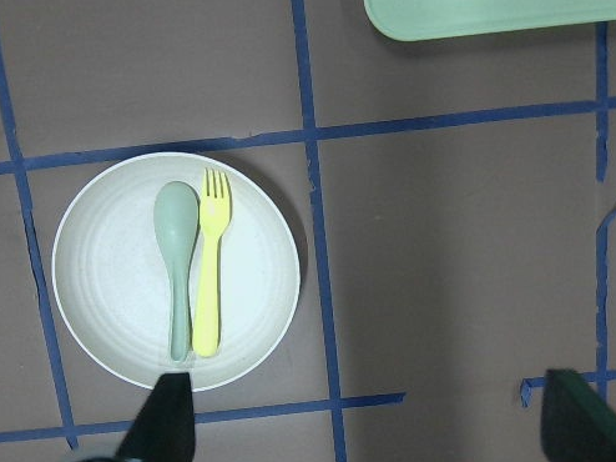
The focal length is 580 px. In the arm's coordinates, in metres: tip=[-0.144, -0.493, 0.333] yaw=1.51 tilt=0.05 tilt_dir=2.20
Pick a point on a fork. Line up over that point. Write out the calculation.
Fork: pixel (216, 192)
Spot straight below the gripper: (330, 220)
Gap right in the picture ≈ -0.094 m
Gap up in the picture ≈ 0.026 m
Picture right, in the arm's axes = (cos(yaw), sin(yaw)) = (cos(1.51), sin(1.51)) = (0.061, 0.998)
Picture up, in the arm's axes = (-sin(yaw), cos(yaw)) = (-0.998, 0.061)
Move = gap right * picture right + gap up * picture up = -0.094 * (0.061, 0.998) + 0.026 * (-0.998, 0.061) = (-0.032, -0.092) m
New position = tip + move = (-0.144, -0.493) + (-0.032, -0.092) = (-0.176, -0.585) m
Length of the move = sqrt((-0.032)^2 + (-0.092)^2) = 0.097 m
Lined up before the move (within 0.02 m)? 0.097 >= 0.02, so no
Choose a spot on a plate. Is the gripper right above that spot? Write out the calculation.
Plate: pixel (107, 265)
Spot straight below the gripper: (330, 220)
Gap right in the picture ≈ -0.191 m
Gap up in the picture ≈ -0.034 m
Picture right, in the arm's axes = (cos(yaw), sin(yaw)) = (cos(1.51), sin(1.51)) = (0.061, 0.998)
Picture up, in the arm's axes = (-sin(yaw), cos(yaw)) = (-0.998, 0.061)
Move = gap right * picture right + gap up * picture up = -0.191 * (0.061, 0.998) + (-0.034) * (-0.998, 0.061) = (0.022, -0.193) m
New position = tip + move = (-0.144, -0.493) + (0.022, -0.193) = (-0.122, -0.686) m
Length of the move = sqrt(0.022^2 + (-0.193)^2) = 0.194 m
Lined up (within 0.02 m)? 0.194 >= 0.02, so no
